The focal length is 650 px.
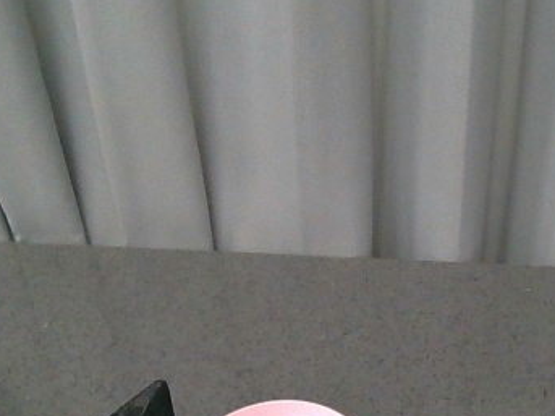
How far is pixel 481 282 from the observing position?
0.630 m

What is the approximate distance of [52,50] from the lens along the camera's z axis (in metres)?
0.664

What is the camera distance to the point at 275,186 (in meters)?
0.681

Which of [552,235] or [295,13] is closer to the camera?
[295,13]

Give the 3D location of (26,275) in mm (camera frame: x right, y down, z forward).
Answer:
(-258, 72, 709)

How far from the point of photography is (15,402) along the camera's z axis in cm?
53.6

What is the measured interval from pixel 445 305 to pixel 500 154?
175 mm

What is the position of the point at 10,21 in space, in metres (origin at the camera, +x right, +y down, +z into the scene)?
(-0.240, -0.168, 0.637)

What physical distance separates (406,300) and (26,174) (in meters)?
0.410

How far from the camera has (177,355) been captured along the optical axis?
0.570 m

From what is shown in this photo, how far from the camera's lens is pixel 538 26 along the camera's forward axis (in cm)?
59.2

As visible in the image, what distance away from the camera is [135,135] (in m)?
0.664

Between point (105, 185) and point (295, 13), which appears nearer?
point (295, 13)

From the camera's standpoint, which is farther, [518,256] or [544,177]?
[518,256]

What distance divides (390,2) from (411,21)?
27mm

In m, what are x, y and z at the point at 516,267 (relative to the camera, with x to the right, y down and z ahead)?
(0.251, 0.063, 0.649)

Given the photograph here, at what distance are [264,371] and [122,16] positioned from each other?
335mm

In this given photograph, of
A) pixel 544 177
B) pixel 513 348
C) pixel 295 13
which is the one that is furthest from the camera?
pixel 544 177

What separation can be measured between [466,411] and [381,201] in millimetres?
276

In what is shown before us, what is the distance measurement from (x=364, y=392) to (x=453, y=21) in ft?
1.083

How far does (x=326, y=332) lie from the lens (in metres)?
0.580

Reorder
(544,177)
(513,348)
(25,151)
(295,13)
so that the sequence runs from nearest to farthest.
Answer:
1. (513,348)
2. (295,13)
3. (544,177)
4. (25,151)

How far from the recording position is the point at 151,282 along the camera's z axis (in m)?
0.676
